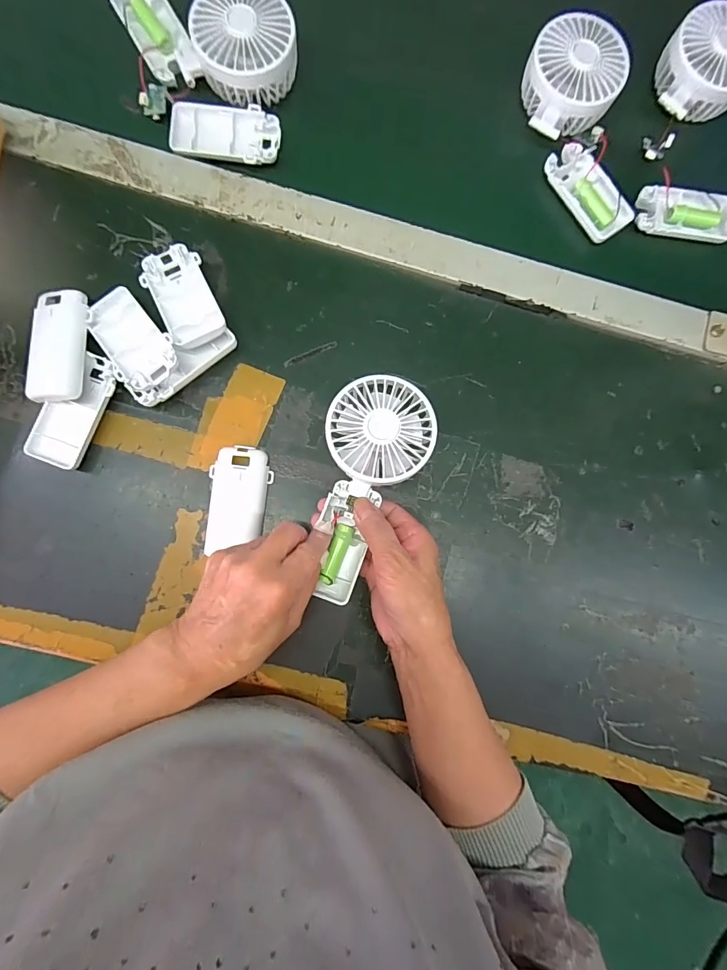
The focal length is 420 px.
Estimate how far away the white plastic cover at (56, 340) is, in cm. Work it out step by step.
Opposite edges: (62, 289), (52, 402)
True span ~ 9.5 cm
Apparent span = sqrt((62 - 52)**2 + (402 - 289)**2) = 113 px
Depth = focal length * true span / apparent span = 420 * 9.5 / 113 = 35.3 cm
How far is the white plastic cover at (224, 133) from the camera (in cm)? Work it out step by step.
Opposite edges: (169, 127), (281, 138)
True span ~ 10.2 cm
Apparent span = sqrt((281 - 169)**2 + (138 - 127)**2) = 113 px
Depth = focal length * true span / apparent span = 420 * 10.2 / 113 = 37.9 cm
